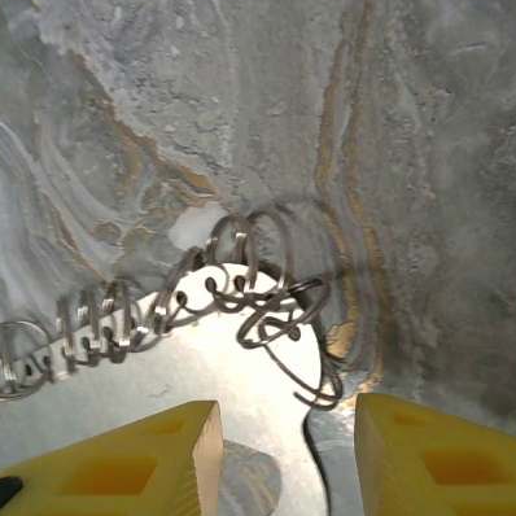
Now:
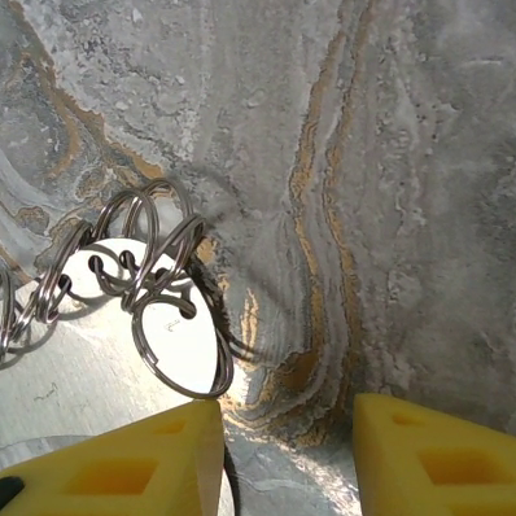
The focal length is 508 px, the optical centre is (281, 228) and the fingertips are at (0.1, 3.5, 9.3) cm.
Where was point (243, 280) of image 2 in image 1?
[284, 265]
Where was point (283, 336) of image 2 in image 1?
[322, 311]
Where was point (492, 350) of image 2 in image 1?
[507, 304]
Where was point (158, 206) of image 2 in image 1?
[208, 210]
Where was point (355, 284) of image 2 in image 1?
[380, 258]
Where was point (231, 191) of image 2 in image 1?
[266, 189]
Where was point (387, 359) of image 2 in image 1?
[415, 322]
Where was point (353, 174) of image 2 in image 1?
[367, 161]
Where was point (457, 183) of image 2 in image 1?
[458, 158]
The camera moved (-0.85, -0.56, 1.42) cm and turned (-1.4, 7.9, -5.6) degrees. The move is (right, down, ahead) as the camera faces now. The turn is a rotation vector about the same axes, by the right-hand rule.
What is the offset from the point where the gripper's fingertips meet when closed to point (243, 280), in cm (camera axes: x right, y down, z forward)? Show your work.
In image 1: (284, 265)
Lens distortion: small
Corrected for the turn = (284, 265) rotated by (1.4, -7.9, 5.6) degrees = (211, 249)
Disparity in x = 211 − 243 = -32 px
Pixels from centre = 211 − 281 = -70 px
Depth = (focal length × move right − pixels from centre × move ahead) / disparity = (508 × (-0.85) − (-70) × 1.42) / (-32) = (-431.8 − (-99.4)) / (-32) = -332.4 / (-32) = 10.4 cm
Right of the camera = (x − centre x) × depth / focal length = (243 − 281) × 10.4 / 508 = -0.8 cm
Down from the camera = (y − centre y) × depth / focal length = (280 − 228) × 10.4 / 508 = 1.1 cm
Offset = (right, down, depth) − fingertips = (-0.8, 1.1, 10.4) − (0.1, 3.5, 9.3) = (-0.9, -2.4, 1.1) cm
Between the fingers? no
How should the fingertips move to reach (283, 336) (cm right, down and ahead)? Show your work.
In image 1: (322, 311)
Lens distortion: small
Corrected for the turn = (322, 311) rotated by (1.4, -7.9, 5.6) degrees = (244, 298)
Disparity in x = 244 − 283 = -39 px
Pixels from centre = 244 − 281 = -37 px
Depth = (focal length × move right − pixels from centre × move ahead) / disparity = (508 × (-0.85) − (-37) × 1.42) / (-39) = (-431.8 − (-52.54)) / (-39) = -379.26 / (-39) = 9.7 cm
Right of the camera = (x − centre x) × depth / focal length = (283 − 281) × 9.7 / 508 = 0.0 cm
Down from the camera = (y − centre y) × depth / focal length = (336 − 228) × 9.7 / 508 = 2.1 cm
Offset = (right, down, depth) − fingertips = (0.0, 2.1, 9.7) − (0.1, 3.5, 9.3) = (-0.1, -1.4, 0.4) cm
Between the fingers? maybe
